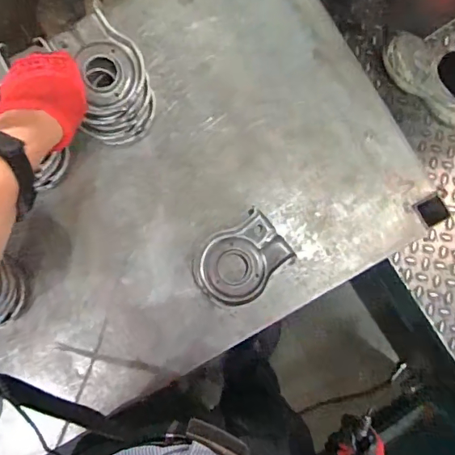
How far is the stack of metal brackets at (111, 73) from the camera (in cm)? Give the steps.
Endpoints: (95, 2), (106, 144)
True size ~ 18.6 cm
Size in pixels = sqrt((106 - 95)**2 + (144 - 2)**2) = 142 px
Focal length ~ 460 px
Distance = focal length * true size / size in pixels = 460 * 18.6 / 142 = 60.3 cm
